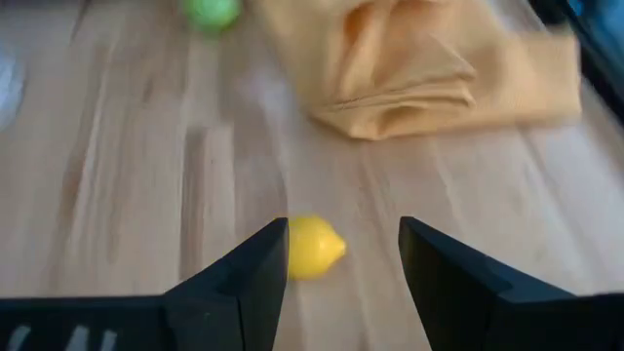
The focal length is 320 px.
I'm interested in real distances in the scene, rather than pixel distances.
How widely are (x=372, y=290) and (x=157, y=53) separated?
1.066 feet

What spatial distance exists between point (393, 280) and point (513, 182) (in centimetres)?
14.1

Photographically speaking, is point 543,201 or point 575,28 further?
point 575,28

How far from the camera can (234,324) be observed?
0.189 ft

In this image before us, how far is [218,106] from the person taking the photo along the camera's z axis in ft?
1.021

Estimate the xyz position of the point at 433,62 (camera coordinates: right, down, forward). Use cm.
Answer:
(9.7, -9.8, 26.8)

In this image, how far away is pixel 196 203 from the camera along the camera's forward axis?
0.871 ft

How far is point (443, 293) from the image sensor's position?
3.03 inches

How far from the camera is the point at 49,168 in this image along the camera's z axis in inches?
10.96

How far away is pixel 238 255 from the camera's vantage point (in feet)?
0.252

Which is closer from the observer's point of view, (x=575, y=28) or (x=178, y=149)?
(x=178, y=149)

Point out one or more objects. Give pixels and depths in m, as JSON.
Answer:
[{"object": "lemon", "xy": [314, 247], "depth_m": 0.217}, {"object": "folded orange cloth", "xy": [429, 68], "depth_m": 0.266}]

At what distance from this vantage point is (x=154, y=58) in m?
0.339

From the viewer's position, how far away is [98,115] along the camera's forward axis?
12.00 inches

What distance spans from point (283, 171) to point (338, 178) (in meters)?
0.049

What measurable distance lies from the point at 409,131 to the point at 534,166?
0.116 metres

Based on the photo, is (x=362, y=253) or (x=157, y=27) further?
(x=157, y=27)

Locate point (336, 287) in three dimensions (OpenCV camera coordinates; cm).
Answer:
(1.3, 8.1, 23.7)
